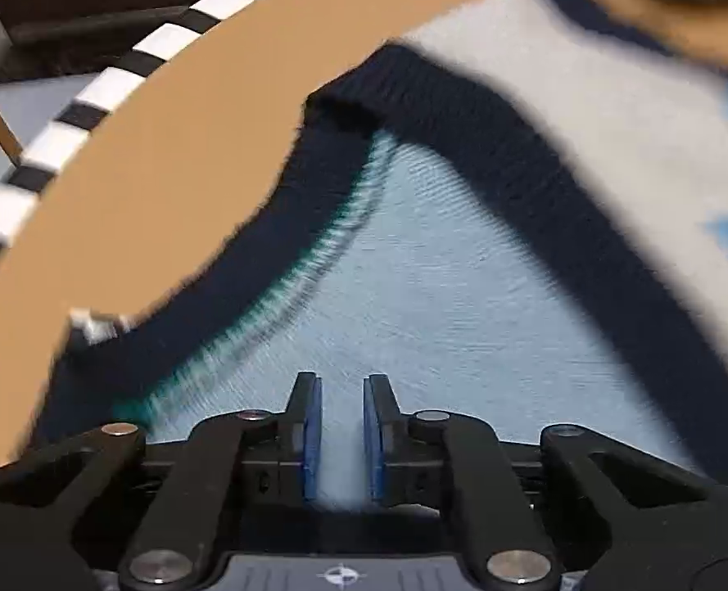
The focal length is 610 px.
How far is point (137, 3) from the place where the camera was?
1653mm

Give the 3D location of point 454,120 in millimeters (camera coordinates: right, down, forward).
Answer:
(38, -73, 248)

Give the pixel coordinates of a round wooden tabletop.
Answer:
(189,163)

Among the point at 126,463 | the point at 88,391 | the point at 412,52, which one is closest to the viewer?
the point at 126,463

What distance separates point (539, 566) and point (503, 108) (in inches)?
8.65

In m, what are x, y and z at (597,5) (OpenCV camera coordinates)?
(0.135, -0.163, 0.302)

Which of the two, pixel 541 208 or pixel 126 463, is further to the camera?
pixel 541 208

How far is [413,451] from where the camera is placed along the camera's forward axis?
10.2 centimetres

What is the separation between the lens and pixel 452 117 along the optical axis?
0.249 m

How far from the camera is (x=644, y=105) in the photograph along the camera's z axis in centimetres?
24.9

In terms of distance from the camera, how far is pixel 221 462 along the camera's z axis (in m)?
0.086

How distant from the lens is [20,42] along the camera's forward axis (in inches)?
67.50

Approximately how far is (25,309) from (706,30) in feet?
1.272

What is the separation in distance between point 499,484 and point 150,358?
15.3 cm

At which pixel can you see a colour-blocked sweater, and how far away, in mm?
(499, 261), 214 mm

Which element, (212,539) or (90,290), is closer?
(212,539)

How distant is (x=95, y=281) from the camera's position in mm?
230

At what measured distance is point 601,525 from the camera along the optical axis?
0.070 meters

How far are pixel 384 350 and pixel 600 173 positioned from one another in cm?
11.4
